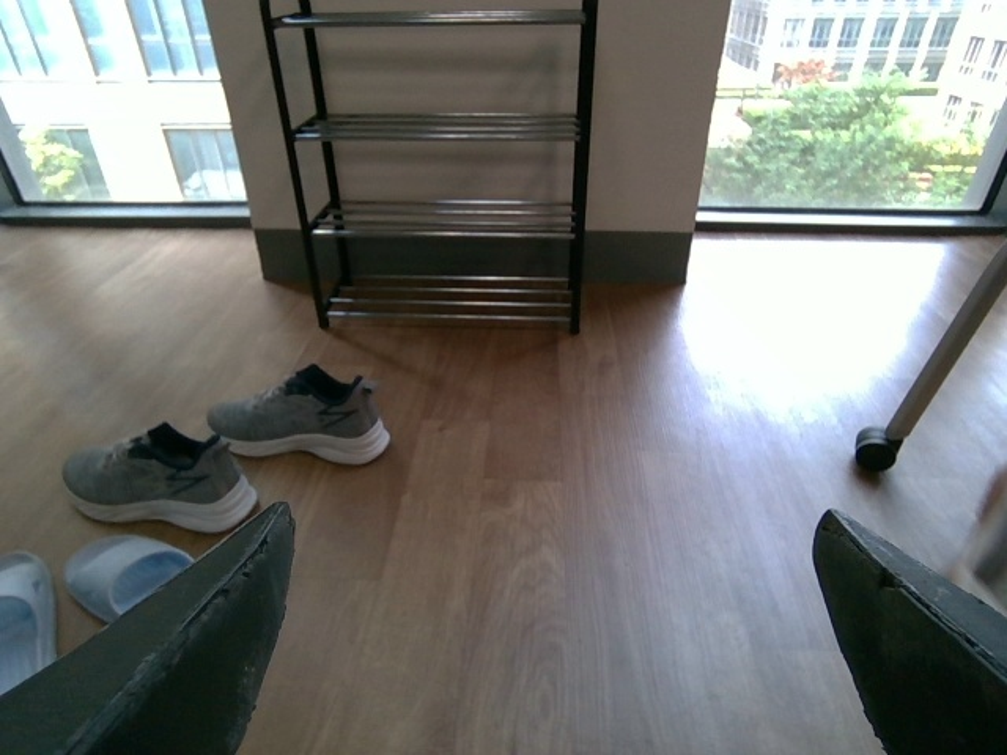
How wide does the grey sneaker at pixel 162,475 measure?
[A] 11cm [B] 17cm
[A]
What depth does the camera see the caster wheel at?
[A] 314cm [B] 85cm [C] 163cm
[B]
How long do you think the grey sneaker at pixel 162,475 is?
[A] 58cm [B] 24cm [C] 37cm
[B]
